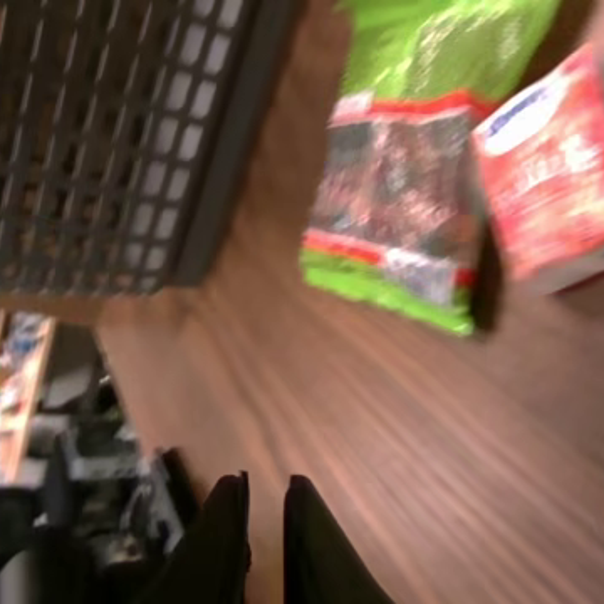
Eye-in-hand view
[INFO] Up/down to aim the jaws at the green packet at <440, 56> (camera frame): Up.
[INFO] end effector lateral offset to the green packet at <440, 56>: 80 mm right.
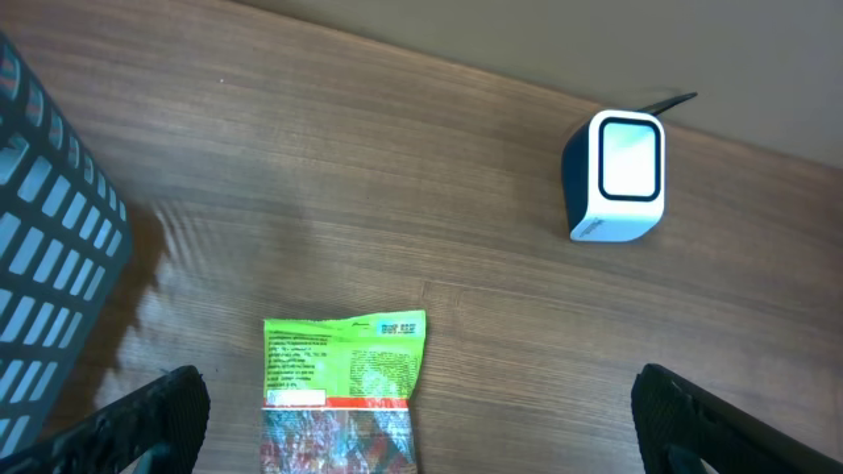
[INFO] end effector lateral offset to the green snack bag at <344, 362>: 64 mm left.
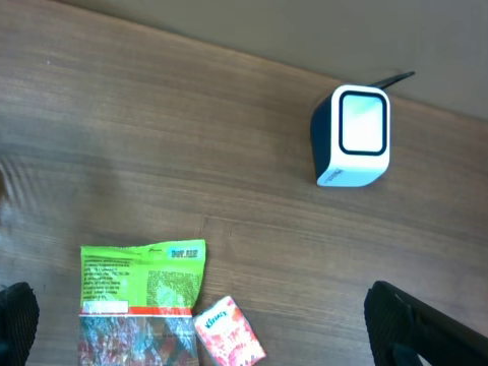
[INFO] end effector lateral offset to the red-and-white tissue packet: 25 mm right.
